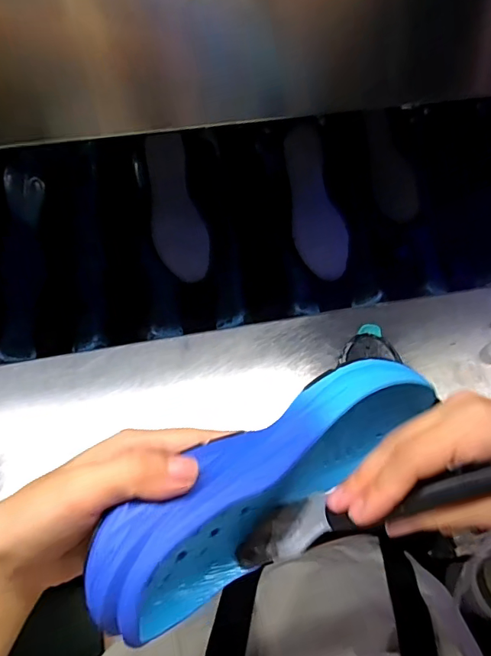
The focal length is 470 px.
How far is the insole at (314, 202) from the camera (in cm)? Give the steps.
Endpoints: (290, 131), (335, 280)
Physical span ≈ 22.0 cm
Span in the image = √((335 − 290)² + (280 − 131)²) = 156 px
Distance from the camera = focal length × physical span ÷ span in the image = 470 × 22.0 ÷ 156 = 66.3 cm
